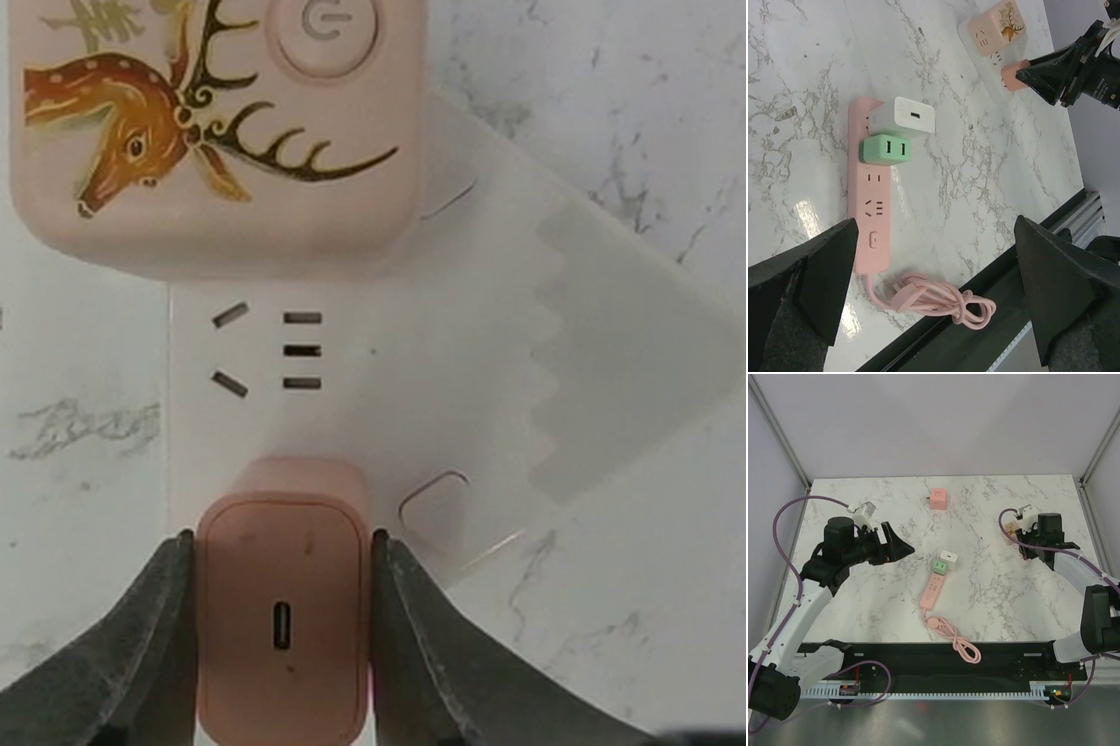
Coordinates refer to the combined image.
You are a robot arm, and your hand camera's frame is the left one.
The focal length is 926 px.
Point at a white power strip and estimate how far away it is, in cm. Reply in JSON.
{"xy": [459, 295], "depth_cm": 17.6}
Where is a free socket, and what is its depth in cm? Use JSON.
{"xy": [272, 347], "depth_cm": 17.5}
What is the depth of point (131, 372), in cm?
21.1
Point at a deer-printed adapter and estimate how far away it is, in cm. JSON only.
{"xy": [223, 71], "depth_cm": 11.8}
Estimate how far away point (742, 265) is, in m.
0.23
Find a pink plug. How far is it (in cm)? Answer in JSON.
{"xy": [289, 645], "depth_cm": 14.0}
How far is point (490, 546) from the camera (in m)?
0.20
